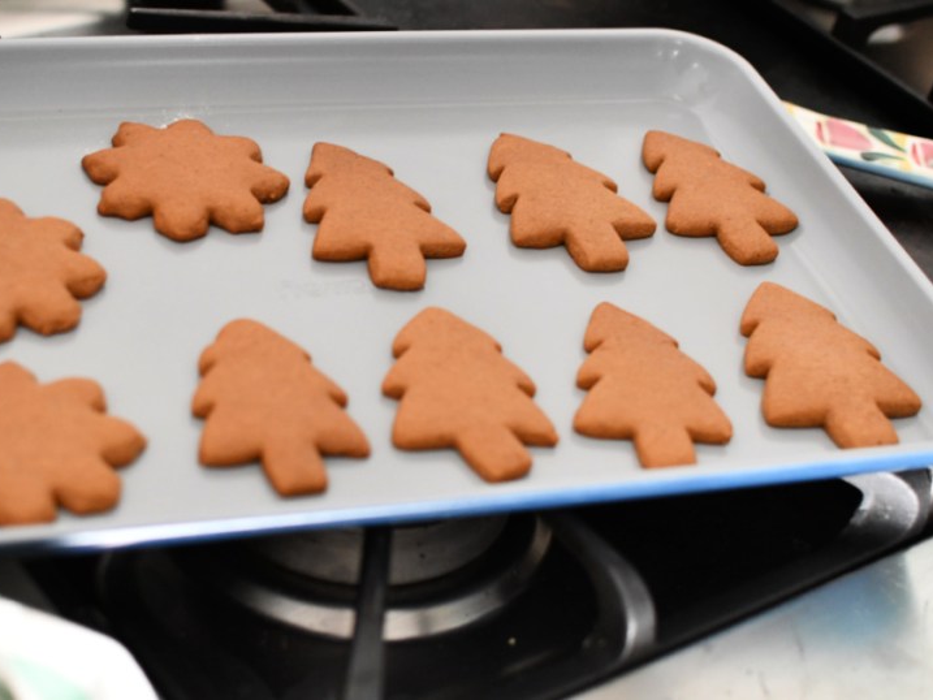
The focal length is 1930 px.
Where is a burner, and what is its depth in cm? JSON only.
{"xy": [332, 571], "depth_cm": 55.8}
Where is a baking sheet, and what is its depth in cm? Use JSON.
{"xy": [172, 292], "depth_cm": 61.2}
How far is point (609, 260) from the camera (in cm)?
64.9
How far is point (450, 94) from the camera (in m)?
0.71
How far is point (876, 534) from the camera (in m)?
0.57
